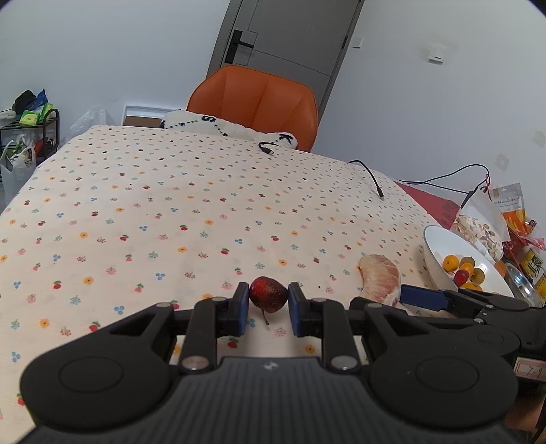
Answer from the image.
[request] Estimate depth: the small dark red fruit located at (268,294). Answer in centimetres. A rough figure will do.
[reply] 15 cm, roughly.
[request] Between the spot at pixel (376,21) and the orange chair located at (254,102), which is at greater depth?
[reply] I'd go with the spot at pixel (376,21).
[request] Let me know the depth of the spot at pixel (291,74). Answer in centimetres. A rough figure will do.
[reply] 152 cm.
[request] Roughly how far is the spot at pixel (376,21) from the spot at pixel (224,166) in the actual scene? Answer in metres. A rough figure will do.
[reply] The distance is about 1.70 m.
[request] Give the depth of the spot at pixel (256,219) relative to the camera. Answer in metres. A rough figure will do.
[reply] About 0.27 m from the camera.
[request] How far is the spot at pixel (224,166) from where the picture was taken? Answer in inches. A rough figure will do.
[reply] Somewhere near 14 in.
